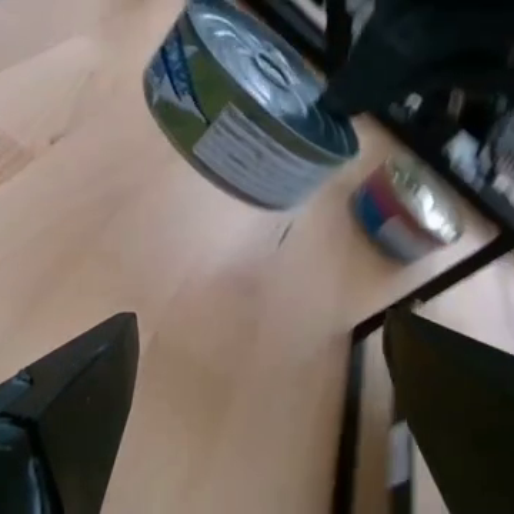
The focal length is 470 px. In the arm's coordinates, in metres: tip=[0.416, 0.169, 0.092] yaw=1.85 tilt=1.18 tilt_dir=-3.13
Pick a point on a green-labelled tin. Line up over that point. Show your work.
Green-labelled tin: at (233, 87)
Spot straight below the gripper: (107, 455)
Gap right in the picture ~ -0.014 m (measured parallel to the ground, though from here the point appears right of the landing spot)
Gap up in the picture ~ 0.082 m
Picture right, in the arm's axes = (cos(yaw), sin(yaw)) = (cos(1.85), sin(1.85)) = (-0.276, 0.961)
Picture up, in the arm's axes = (-sin(yaw), cos(yaw)) = (-0.961, -0.276)
Move = gap right * picture right + gap up * picture up = -0.014 * (-0.276, 0.961) + 0.082 * (-0.961, -0.276) = (-0.075, -0.036) m
New position = tip + move = (0.416, 0.169) + (-0.075, -0.036) = (0.341, 0.133) m
Distance to move = sqrt((-0.075)**2 + (-0.036)**2) = 0.083 m
Lined up already (within 0.02 m)? 0.083 >= 0.02, so no
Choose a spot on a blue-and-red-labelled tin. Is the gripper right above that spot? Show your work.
Blue-and-red-labelled tin: at (407, 216)
Spot straight below the gripper: (107, 455)
Gap right in the picture ~ 0.182 m
Gap up in the picture ~ 0.189 m
Picture right, in the arm's axes = (cos(yaw), sin(yaw)) = (cos(1.85), sin(1.85)) = (-0.276, 0.961)
Picture up, in the arm's axes = (-sin(yaw), cos(yaw)) = (-0.961, -0.276)
Move = gap right * picture right + gap up * picture up = 0.182 * (-0.276, 0.961) + 0.189 * (-0.961, -0.276) = (-0.232, 0.123) m
New position = tip + move = (0.416, 0.169) + (-0.232, 0.123) = (0.184, 0.292) m
Distance to move = sqrt((-0.232)**2 + 0.123**2) = 0.263 m
Lined up (within 0.02 m)? 0.263 >= 0.02, so no
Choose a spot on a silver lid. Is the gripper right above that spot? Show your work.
Silver lid: at (417, 187)
Spot straight below the gripper: (107, 455)
Gap right in the picture ~ 0.199 m
Gap up in the picture ~ 0.225 m
Picture right, in the arm's axes = (cos(yaw), sin(yaw)) = (cos(1.85), sin(1.85)) = (-0.276, 0.961)
Picture up, in the arm's axes = (-sin(yaw), cos(yaw)) = (-0.961, -0.276)
Move = gap right * picture right + gap up * picture up = 0.199 * (-0.276, 0.961) + 0.225 * (-0.961, -0.276) = (-0.271, 0.129) m
New position = tip + move = (0.416, 0.169) + (-0.271, 0.129) = (0.145, 0.298) m
Distance to move = sqrt((-0.271)**2 + 0.129**2) = 0.300 m
Lined up (within 0.02 m)? 0.300 >= 0.02, so no
